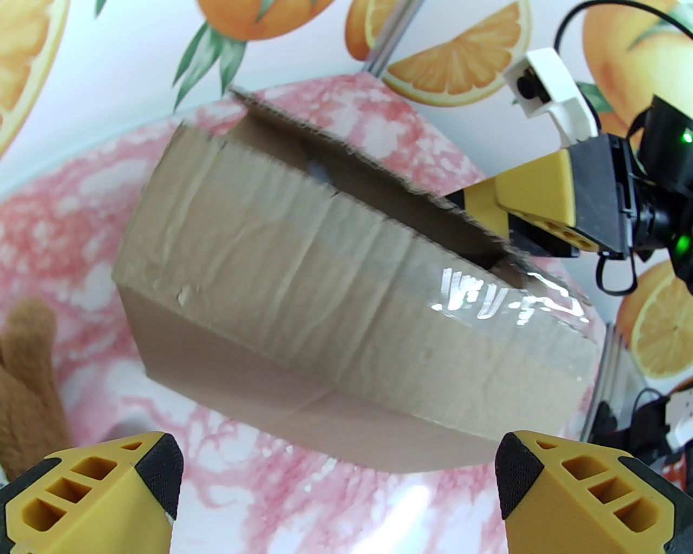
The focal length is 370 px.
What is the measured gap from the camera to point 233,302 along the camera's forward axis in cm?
12.2

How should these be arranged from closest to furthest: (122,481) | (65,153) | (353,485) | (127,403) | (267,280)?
1. (122,481)
2. (267,280)
3. (127,403)
4. (353,485)
5. (65,153)

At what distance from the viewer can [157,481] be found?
0.075 metres

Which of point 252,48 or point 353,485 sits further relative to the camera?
point 252,48

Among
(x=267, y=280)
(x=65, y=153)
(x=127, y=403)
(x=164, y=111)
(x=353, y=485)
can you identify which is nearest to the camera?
(x=267, y=280)

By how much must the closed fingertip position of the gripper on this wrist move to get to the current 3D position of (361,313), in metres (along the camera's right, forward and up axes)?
(0.014, 0.035, 0.034)

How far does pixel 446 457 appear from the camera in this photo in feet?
0.606

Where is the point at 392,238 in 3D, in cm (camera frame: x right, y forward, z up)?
(1.9, 12.4, 1.4)

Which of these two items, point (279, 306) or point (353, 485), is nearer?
point (279, 306)

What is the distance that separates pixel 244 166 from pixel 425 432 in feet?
0.440

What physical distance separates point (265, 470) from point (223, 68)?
484 mm

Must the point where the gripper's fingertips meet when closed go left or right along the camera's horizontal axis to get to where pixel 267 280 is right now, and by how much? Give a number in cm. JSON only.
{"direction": "left", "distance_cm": 1.8}

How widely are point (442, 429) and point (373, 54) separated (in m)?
0.716

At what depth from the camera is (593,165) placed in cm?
12.9

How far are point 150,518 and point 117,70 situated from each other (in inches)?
16.70

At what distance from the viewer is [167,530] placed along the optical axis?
0.243 ft

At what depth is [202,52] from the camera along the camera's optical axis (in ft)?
1.212

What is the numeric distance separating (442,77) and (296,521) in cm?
72.5

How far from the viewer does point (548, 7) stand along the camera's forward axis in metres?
0.383

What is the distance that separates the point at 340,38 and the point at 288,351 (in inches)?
23.75

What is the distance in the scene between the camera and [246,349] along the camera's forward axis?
0.416 ft

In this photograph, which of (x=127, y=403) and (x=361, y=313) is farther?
(x=127, y=403)

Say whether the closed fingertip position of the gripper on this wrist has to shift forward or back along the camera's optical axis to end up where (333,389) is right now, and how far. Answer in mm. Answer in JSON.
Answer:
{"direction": "forward", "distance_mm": 42}

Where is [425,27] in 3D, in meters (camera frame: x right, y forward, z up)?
(0.170, 0.558, 0.485)

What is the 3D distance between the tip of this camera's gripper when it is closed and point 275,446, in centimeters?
20.2

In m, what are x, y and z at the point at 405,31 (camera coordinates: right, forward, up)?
(0.135, 0.584, 0.491)

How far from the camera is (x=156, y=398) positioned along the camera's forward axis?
249 millimetres
